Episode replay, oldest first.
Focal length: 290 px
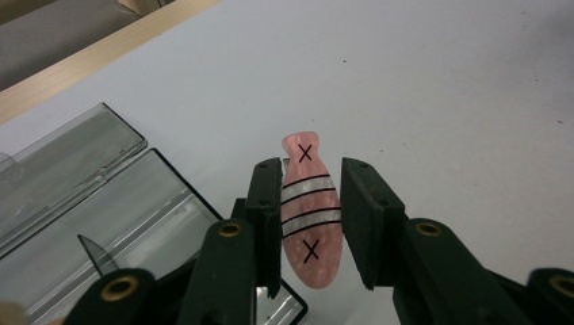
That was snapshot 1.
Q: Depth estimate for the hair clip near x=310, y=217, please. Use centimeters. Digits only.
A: 9
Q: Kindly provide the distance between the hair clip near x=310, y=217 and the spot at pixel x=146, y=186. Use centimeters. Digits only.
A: 14
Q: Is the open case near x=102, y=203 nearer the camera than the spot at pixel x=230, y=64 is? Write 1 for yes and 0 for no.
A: 1
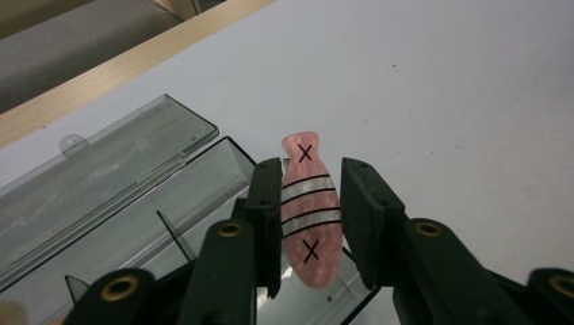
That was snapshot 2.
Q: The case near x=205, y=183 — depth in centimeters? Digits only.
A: 20
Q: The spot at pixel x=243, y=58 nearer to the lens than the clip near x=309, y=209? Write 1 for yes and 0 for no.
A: 0
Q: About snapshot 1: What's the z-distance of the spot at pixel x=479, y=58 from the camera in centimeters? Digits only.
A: 26
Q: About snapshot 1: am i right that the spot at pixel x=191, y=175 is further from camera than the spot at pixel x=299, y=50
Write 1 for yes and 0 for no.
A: 0
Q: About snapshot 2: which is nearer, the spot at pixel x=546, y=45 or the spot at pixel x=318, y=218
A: spot at pixel x=318, y=218
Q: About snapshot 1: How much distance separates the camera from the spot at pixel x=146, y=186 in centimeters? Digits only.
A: 19
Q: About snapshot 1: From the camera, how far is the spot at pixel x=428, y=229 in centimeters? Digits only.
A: 7
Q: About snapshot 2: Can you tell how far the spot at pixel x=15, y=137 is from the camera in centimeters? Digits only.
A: 31
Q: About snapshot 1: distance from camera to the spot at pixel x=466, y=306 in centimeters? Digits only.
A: 5
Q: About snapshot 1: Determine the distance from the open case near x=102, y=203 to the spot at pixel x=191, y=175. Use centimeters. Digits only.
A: 6
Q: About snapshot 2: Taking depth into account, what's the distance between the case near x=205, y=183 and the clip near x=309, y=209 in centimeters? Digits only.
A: 12
